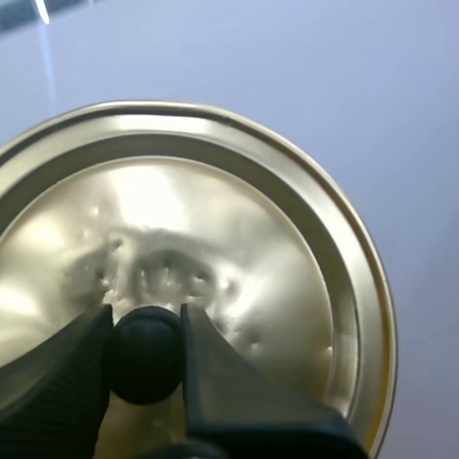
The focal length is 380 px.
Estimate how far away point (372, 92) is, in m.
0.49
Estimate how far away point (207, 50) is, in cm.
48.7
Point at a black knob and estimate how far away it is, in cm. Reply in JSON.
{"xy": [146, 348], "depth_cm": 11.5}
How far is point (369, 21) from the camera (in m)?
0.50
